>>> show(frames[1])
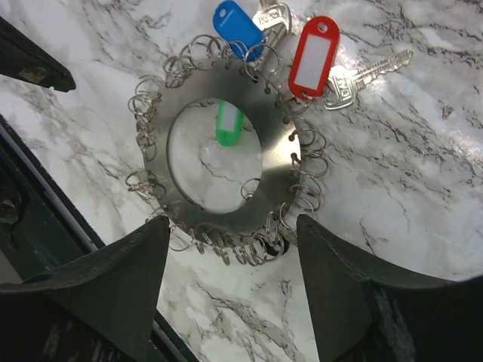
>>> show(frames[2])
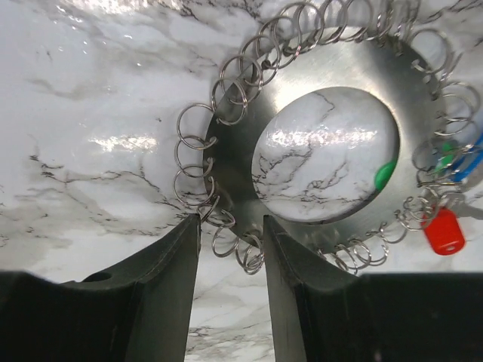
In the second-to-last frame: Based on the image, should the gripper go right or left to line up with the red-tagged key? Right
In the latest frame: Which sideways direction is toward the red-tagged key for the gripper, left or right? Right
